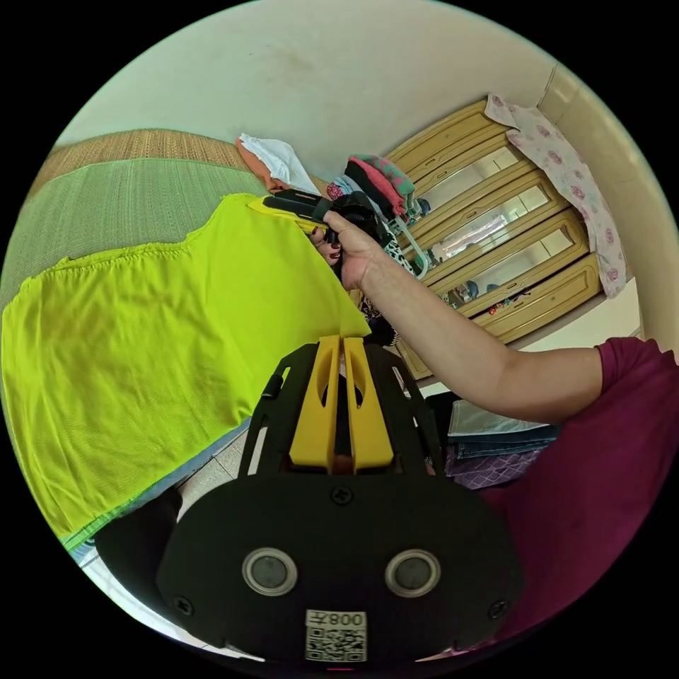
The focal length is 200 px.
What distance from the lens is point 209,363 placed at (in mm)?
250

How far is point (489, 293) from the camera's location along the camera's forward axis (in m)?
1.298

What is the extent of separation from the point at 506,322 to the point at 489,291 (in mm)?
307

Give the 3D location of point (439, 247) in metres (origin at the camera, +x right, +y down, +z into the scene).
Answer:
(0.806, -0.816, 1.403)

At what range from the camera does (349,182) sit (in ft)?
3.312

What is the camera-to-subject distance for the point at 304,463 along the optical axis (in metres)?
0.061

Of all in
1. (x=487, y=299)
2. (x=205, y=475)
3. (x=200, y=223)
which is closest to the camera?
(x=200, y=223)

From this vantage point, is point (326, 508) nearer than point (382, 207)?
Yes

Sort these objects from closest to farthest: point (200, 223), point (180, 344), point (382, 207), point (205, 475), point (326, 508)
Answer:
point (326, 508)
point (180, 344)
point (200, 223)
point (205, 475)
point (382, 207)

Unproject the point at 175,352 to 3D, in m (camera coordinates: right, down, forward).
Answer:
(-0.234, 0.009, 0.218)

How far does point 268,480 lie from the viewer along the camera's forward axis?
0.162 feet

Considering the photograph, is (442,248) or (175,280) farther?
(442,248)

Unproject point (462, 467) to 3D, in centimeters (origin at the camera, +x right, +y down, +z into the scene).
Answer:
(45.0, 45.6, 57.4)

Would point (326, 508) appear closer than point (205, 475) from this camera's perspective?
Yes

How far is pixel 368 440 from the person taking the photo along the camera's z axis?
68mm

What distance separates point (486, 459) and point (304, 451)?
809 millimetres

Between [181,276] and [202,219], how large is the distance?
0.209 meters

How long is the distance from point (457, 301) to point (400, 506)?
1872 millimetres

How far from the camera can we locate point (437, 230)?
1337mm

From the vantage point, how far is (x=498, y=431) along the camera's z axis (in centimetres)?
57.4

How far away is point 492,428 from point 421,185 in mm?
1725

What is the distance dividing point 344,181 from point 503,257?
51.71 inches

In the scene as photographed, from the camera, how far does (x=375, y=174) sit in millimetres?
941
